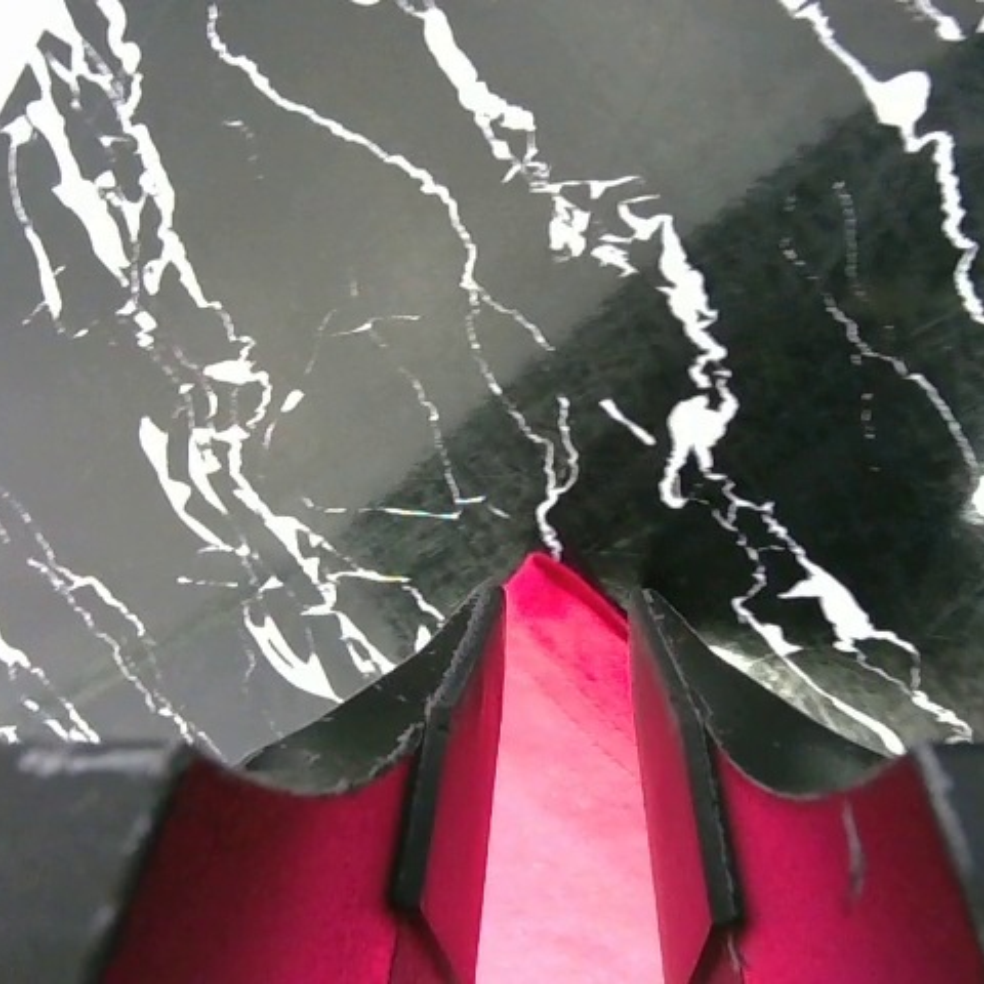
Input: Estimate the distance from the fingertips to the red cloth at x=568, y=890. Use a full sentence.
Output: From the fingertips, the distance to the red cloth at x=568, y=890 comes to 3.0 in.
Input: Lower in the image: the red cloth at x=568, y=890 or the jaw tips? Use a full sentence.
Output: In the image, the red cloth at x=568, y=890 appears lower than the jaw tips.
